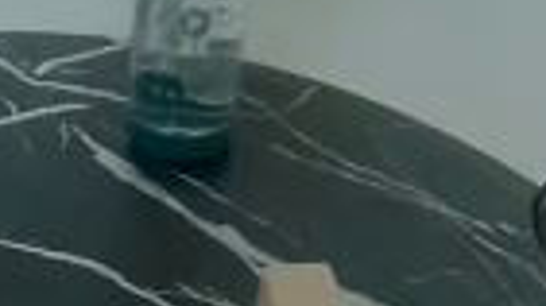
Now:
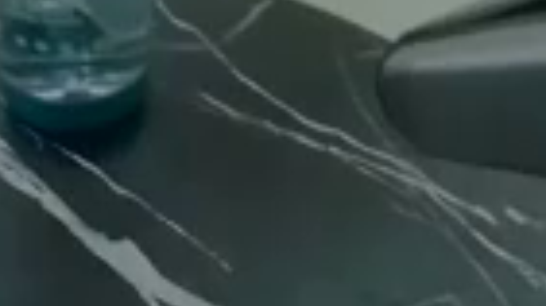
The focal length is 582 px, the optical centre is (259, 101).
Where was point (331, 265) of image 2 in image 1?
[370, 247]
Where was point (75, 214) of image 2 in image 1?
[189, 209]
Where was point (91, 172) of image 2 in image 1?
[196, 185]
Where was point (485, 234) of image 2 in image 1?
[483, 237]
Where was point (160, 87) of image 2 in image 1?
[239, 138]
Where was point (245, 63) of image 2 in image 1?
[301, 126]
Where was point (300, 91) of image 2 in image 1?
[343, 145]
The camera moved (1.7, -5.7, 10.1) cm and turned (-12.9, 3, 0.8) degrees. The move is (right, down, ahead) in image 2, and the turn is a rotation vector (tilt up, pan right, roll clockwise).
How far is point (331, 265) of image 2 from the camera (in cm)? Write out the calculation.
Same point in image 1: (370, 247)
Lens distortion: small
Without the rotation = (370, 247) rotated by (12.9, -3, -0.8) degrees = (337, 111)
Disparity in y = 111 - 265 = -154 px
Pixels from centre = 111 - 101 = 10 px
Depth = (focal length * move down - pixels from centre * move ahead) / disparity = (582 * (-5.7) - 10 * 10.1) / (-154) = (-3317.4 - 101) / (-154) = -3418.4 / (-154) = 22.2 cm
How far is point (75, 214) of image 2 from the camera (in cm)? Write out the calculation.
Same point in image 1: (189, 209)
Lens distortion: small
Without the rotation = (189, 209) rotated by (12.9, -3, -0.8) degrees = (160, 78)
Disparity in y = 78 - 214 = -136 px
Pixels from centre = 78 - 101 = -23 px
Depth = (focal length * move down - pixels from centre * move ahead) / disparity = (582 * (-5.7) - (-23) * 10.1) / (-136) = (-3317.4 - (-232.3)) / (-136) = -3085.1 / (-136) = 22.7 cm
